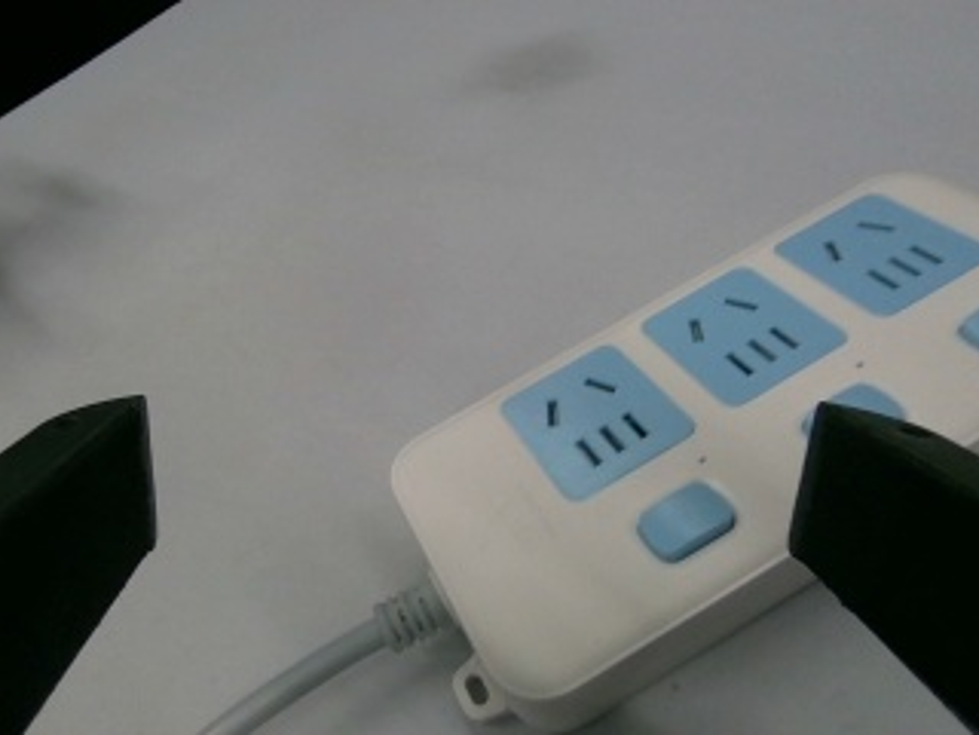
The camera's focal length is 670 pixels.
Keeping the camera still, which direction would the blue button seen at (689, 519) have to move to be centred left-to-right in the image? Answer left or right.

Left.

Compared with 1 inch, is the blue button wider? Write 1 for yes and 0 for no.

0

